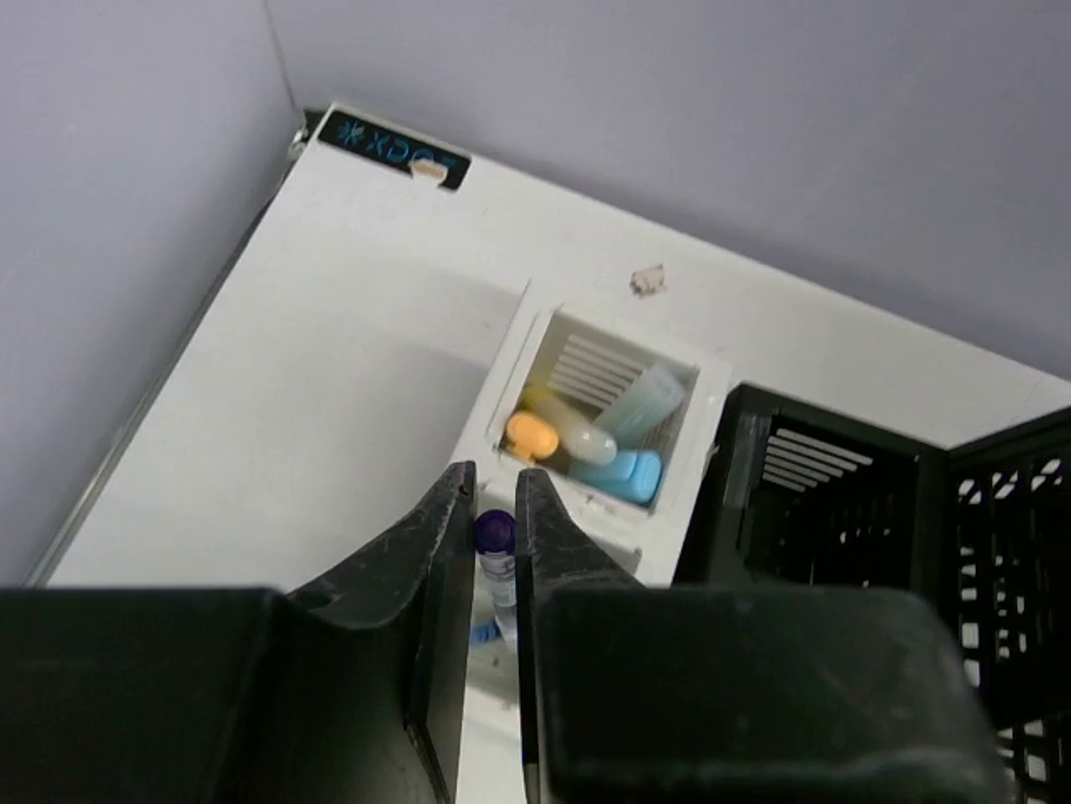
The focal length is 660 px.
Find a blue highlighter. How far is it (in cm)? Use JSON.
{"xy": [630, 478], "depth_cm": 29.2}
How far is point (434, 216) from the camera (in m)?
0.474
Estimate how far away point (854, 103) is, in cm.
36.3
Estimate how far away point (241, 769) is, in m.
0.037
